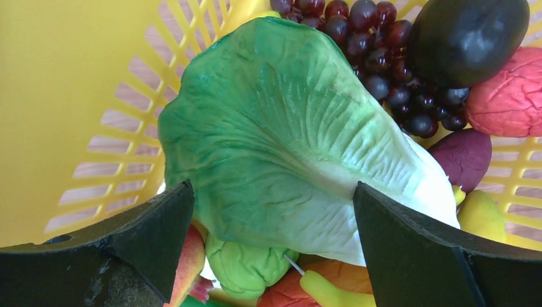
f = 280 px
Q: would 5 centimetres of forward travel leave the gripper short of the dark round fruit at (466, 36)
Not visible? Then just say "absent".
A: yes
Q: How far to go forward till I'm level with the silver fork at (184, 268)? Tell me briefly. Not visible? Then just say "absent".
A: absent
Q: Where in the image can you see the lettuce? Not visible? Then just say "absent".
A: (275, 128)
